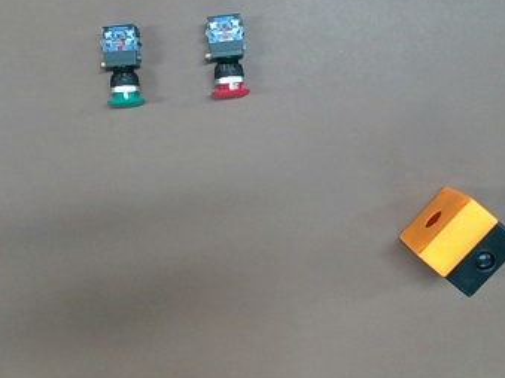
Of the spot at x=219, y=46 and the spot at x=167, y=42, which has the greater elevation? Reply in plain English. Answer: Of the spot at x=219, y=46 and the spot at x=167, y=42, the spot at x=219, y=46 is higher.
